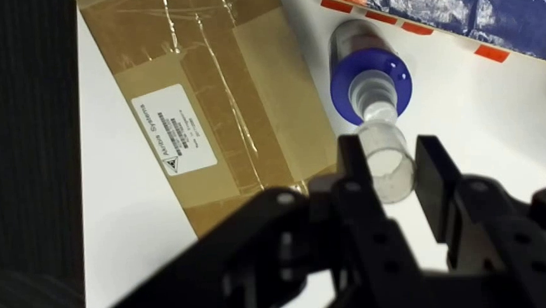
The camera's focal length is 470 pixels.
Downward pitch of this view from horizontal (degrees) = 66
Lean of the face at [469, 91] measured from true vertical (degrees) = 90
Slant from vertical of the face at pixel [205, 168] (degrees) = 82
